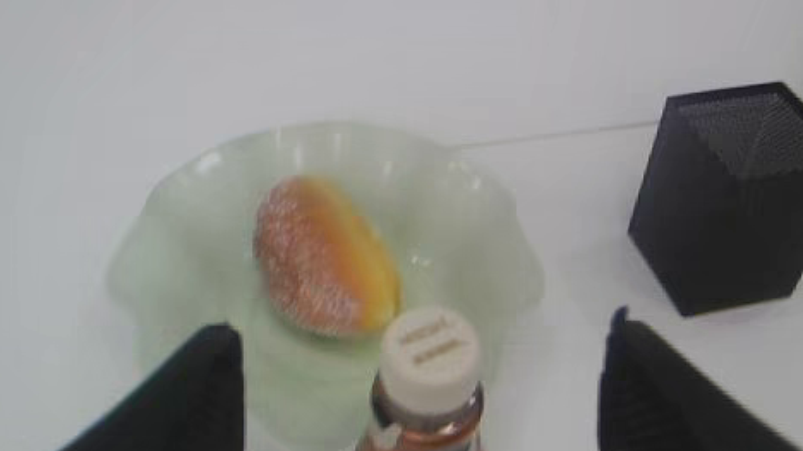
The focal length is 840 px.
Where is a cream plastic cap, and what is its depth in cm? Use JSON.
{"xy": [431, 352], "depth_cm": 25.9}
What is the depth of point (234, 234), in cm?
48.8
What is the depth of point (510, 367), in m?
0.452
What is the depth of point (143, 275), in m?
0.426
